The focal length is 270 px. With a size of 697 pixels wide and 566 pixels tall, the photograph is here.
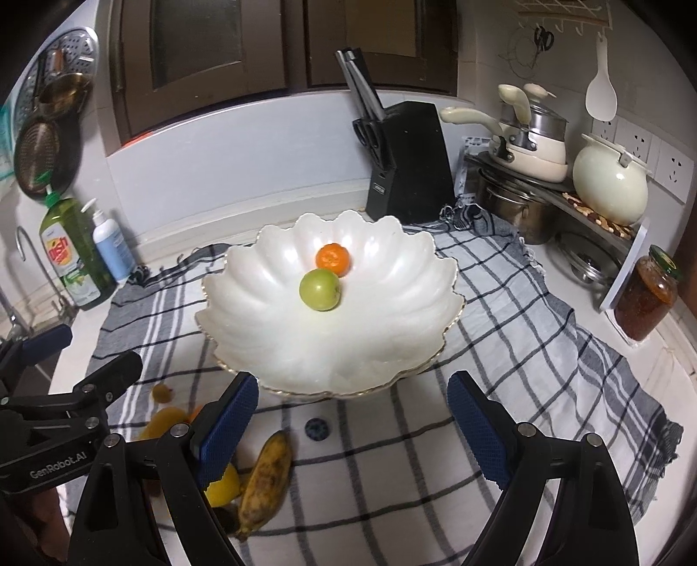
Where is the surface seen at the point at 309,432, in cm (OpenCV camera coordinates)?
(-3.8, 11.6, 21.2)

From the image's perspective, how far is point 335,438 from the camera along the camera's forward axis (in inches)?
8.62

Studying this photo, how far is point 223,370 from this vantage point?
0.272m

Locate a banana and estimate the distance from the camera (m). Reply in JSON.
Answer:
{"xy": [266, 475], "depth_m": 0.171}

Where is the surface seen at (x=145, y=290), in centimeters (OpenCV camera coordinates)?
(-35.4, -1.6, 36.2)

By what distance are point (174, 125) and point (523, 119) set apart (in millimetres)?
604

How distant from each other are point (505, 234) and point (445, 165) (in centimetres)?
16.8

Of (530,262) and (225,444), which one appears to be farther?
(530,262)

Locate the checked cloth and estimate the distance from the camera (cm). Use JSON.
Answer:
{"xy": [501, 331], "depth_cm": 29.8}

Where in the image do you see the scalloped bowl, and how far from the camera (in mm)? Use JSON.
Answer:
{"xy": [244, 301], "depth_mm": 318}

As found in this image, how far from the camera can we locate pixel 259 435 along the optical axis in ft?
0.719

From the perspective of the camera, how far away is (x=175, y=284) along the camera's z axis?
0.387m

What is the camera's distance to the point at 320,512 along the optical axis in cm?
16.8

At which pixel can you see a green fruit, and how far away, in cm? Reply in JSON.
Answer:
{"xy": [319, 290], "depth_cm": 29.7}

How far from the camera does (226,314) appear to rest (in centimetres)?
28.3

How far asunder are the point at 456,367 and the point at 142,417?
1.187ft

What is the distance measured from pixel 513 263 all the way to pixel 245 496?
471 mm

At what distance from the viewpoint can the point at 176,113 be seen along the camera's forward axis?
0.332 m

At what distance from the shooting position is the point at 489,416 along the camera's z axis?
7.5cm

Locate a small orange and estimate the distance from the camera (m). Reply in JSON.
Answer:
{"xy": [332, 260], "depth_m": 0.355}

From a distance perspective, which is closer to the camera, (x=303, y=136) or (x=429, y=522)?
(x=429, y=522)

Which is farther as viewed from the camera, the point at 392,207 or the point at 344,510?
the point at 392,207
